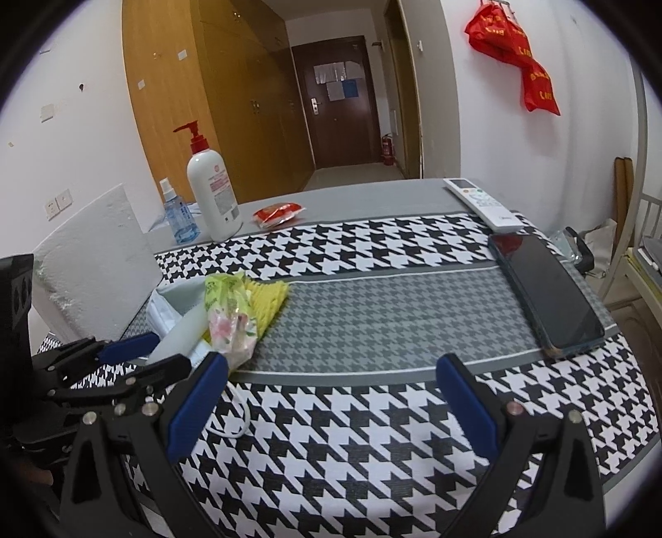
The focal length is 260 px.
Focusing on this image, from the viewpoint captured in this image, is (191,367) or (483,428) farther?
(191,367)

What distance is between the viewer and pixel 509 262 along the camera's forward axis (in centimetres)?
20.7

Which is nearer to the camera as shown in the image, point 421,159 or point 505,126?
point 505,126

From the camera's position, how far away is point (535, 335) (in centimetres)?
15.2

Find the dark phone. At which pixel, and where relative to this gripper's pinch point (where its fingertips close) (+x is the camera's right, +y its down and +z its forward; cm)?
[546,298], offset (18.8, -2.2, 3.4)

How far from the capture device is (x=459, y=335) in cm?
17.3

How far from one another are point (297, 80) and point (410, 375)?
3978 millimetres

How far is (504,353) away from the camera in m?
0.150

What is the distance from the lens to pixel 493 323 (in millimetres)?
173

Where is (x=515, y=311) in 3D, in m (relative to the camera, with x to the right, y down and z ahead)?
(0.159, 0.025, 0.176)

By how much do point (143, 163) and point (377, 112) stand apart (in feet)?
10.200

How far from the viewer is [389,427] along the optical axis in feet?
0.434

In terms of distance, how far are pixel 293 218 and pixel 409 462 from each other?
361mm

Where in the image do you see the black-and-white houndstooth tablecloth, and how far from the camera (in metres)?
(373,435), 0.130 metres

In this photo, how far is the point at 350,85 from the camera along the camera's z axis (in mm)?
2791

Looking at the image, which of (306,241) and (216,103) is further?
(216,103)

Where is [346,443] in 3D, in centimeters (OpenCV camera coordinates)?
(0.9, 9.6, 12.9)

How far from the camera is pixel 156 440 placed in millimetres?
50

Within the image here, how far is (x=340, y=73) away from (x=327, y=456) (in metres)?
3.956
